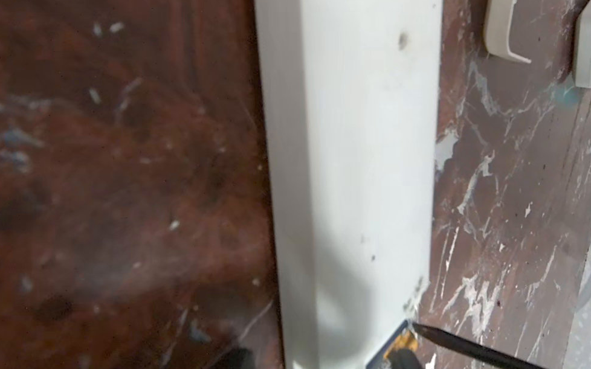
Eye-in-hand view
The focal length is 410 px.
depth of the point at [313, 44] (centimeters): 7.2
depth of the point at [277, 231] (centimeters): 9.5
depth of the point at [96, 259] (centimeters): 7.1
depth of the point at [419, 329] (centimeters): 14.1
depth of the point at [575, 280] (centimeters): 53.1
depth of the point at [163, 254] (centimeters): 8.0
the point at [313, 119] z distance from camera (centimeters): 7.8
